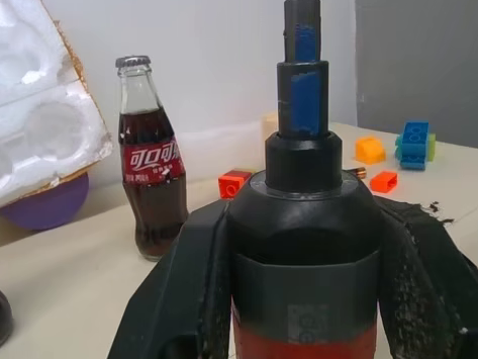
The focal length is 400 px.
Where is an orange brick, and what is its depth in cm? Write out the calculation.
Location: (369, 148)
Edge pixels: (356, 150), (384, 150)
Span in the image = 384 - 356 = 28 px
Physical span ~ 3.9 cm
Distance = focal length * physical span / span in the image = 400 * 3.9 / 28 = 55.7 cm
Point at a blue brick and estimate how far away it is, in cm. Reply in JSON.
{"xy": [415, 131], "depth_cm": 52.6}
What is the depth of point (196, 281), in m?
0.066
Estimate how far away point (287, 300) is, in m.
0.079
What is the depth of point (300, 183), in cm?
8.0
